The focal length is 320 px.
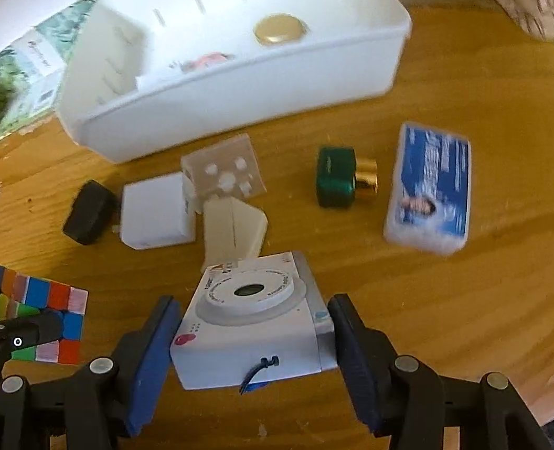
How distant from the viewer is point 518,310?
19.5 centimetres

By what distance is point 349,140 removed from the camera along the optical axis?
267mm

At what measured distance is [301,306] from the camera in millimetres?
113

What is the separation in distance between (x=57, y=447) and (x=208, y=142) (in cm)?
34.7

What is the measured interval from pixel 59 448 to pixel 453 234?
0.395 m

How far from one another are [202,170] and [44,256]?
0.663ft

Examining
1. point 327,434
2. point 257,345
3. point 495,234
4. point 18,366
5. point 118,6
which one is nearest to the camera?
point 257,345

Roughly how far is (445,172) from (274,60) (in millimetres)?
146

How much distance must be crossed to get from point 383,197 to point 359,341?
174 millimetres

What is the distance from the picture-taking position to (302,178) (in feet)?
0.860

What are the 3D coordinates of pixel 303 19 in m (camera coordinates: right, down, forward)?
(0.035, -0.243, 0.329)

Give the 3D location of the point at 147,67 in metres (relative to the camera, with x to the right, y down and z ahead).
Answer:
(-0.159, -0.197, 0.347)

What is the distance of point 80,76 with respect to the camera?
0.875 feet

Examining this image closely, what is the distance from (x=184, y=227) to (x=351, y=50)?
0.603ft

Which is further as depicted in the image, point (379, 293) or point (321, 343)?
point (379, 293)

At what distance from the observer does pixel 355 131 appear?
0.881 ft

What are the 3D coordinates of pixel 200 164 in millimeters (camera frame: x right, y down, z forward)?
(-66, -52, 273)

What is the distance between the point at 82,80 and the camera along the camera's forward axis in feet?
0.885

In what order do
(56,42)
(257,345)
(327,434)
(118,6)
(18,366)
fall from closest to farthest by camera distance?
(257,345) < (327,434) < (18,366) < (118,6) < (56,42)

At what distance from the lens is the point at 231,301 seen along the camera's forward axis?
11.3cm

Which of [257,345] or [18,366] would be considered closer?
[257,345]

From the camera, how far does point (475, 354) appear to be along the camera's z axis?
0.192 m

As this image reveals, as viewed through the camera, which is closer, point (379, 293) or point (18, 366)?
point (379, 293)
